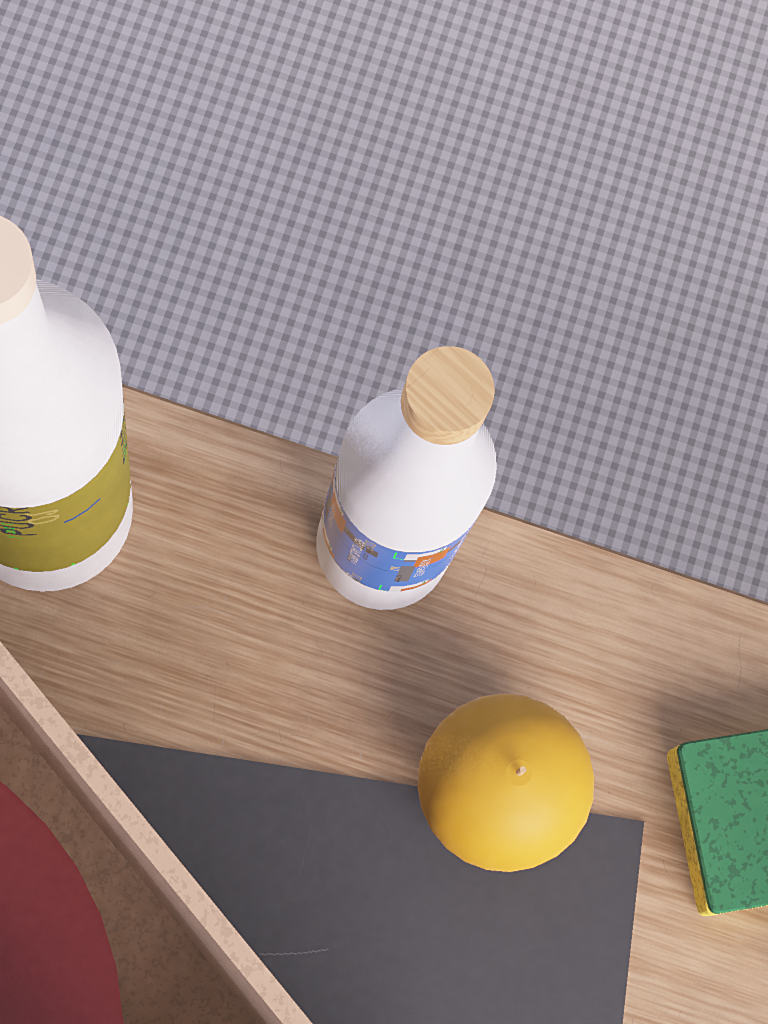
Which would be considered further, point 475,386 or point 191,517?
point 191,517

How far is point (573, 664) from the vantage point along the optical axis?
35.18 inches

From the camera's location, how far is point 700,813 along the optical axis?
0.86 metres

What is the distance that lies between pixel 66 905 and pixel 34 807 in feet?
0.45

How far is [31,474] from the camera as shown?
0.70 meters

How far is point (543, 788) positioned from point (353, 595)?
128 millimetres

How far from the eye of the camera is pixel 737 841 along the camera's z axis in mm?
856

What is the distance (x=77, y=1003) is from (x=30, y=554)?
0.610 ft

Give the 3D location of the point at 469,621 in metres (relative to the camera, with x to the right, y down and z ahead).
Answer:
(0.038, 0.049, 0.894)

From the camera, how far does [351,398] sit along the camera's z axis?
1.57 m

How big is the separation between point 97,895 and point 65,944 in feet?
0.41

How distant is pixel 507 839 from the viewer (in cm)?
81.1

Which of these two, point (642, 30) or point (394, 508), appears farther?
point (642, 30)

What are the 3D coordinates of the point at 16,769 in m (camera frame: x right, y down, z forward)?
(-0.156, 0.109, 0.854)

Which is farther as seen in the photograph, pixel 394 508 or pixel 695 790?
pixel 695 790

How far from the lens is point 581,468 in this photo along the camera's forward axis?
1579 millimetres

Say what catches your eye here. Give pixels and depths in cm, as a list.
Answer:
- bottle (409,482): 72.9 cm

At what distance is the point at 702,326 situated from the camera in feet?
5.31
